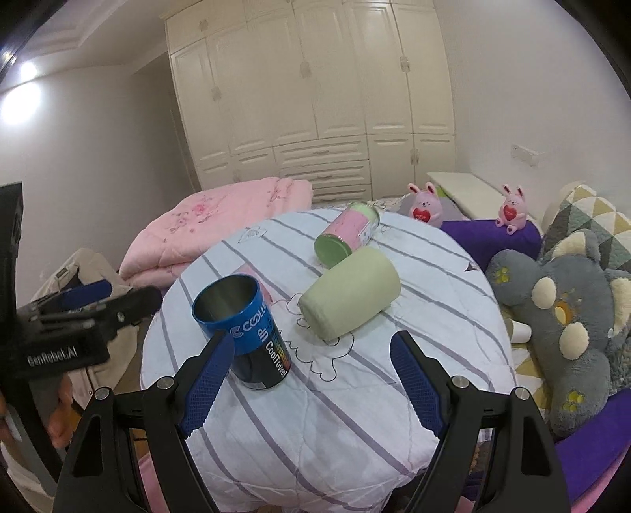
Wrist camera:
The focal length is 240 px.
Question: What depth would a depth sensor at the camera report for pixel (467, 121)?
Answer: about 1.28 meters

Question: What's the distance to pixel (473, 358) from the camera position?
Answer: about 0.21 meters

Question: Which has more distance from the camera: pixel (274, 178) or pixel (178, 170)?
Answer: pixel (178, 170)

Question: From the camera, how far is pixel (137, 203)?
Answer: about 2.20 meters

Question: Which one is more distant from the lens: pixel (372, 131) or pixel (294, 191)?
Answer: pixel (372, 131)

